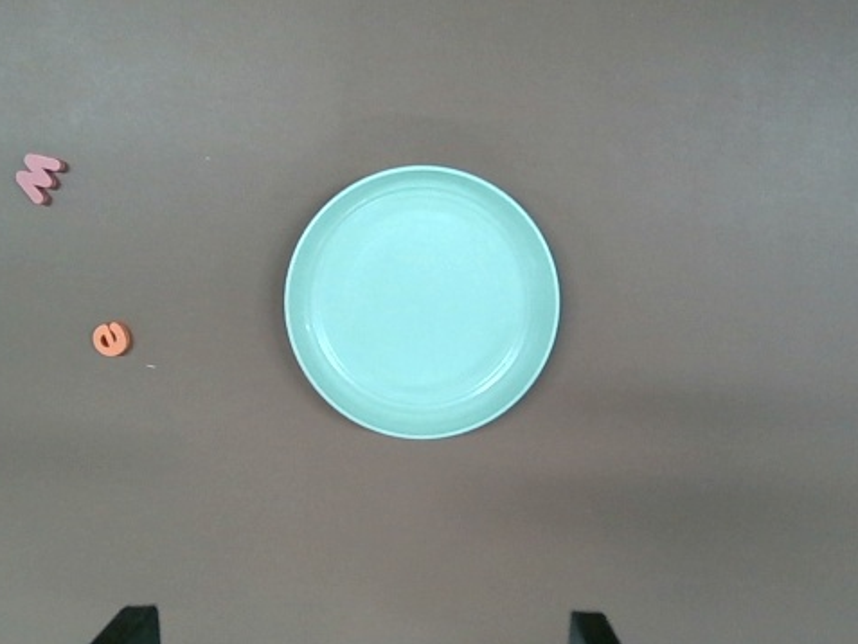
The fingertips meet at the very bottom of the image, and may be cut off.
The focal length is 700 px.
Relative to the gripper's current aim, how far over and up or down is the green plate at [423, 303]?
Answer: 0.8 inches to the right; 2.8 inches up
